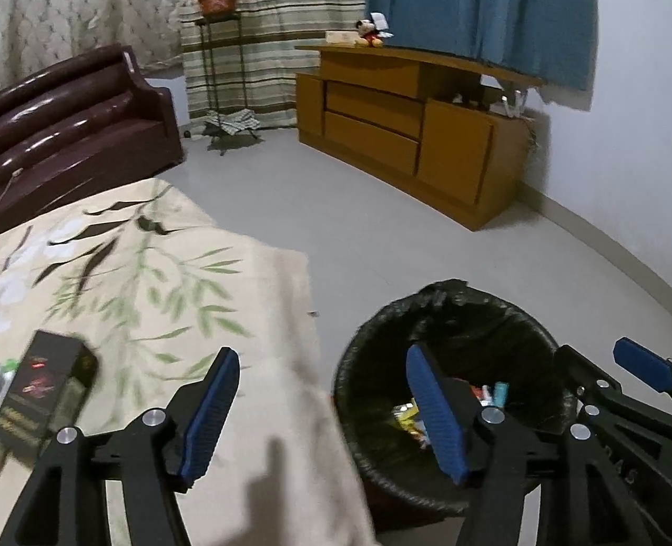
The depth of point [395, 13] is 146 centimetres.
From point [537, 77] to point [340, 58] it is 98 centimetres.
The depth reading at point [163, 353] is 17 centimetres.
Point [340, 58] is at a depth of 136 centimetres.
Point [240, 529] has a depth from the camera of 10 centimetres.
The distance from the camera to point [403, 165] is 145 centimetres.
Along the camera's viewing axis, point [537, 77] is 110 centimetres out.
